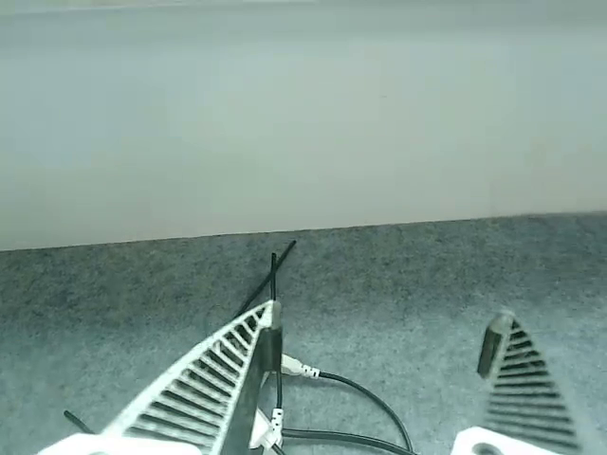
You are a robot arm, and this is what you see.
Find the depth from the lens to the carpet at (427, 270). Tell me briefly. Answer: Maybe 41.2 centimetres.
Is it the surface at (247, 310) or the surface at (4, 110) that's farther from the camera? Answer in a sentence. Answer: My answer is the surface at (247, 310).
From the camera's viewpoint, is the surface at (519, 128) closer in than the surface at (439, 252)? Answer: Yes.
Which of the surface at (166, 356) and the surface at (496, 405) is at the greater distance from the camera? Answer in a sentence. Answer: It's the surface at (166, 356).
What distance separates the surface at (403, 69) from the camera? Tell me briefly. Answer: Close to 31.0 centimetres.
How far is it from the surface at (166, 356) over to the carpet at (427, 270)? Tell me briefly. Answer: Approximately 24.8 centimetres.
